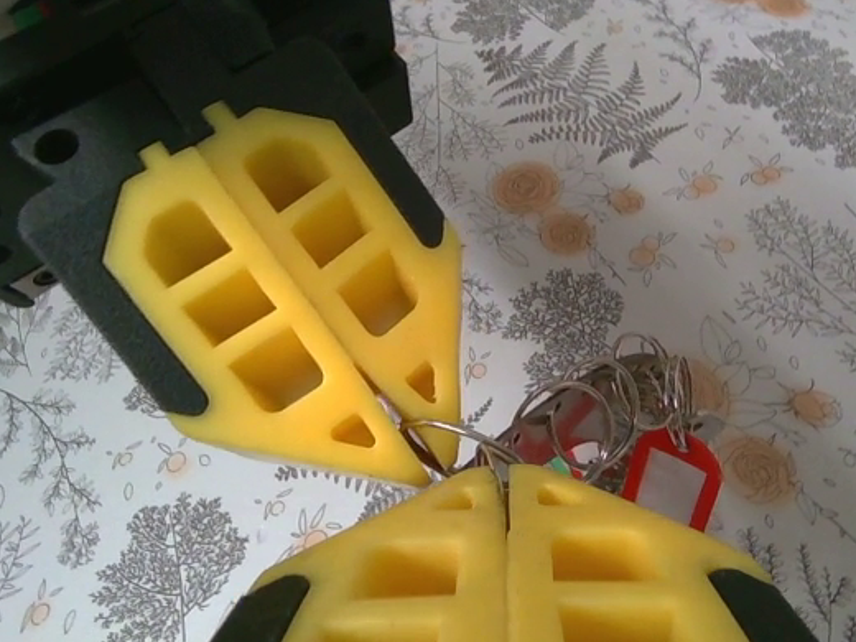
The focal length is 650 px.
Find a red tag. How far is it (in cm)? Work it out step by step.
Position in the image: (675, 483)
Edges: (632, 459), (718, 491)
Size in pixels = sqrt((718 - 632)^2 + (491 - 459)^2) = 92 px
Real size ≈ 2.2 cm
Depth = focal length * real size / size in pixels = 650 * 2.2 / 92 = 15.5 cm
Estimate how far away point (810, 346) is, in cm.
28.9
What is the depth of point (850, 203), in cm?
33.5
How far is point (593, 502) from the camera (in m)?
0.077
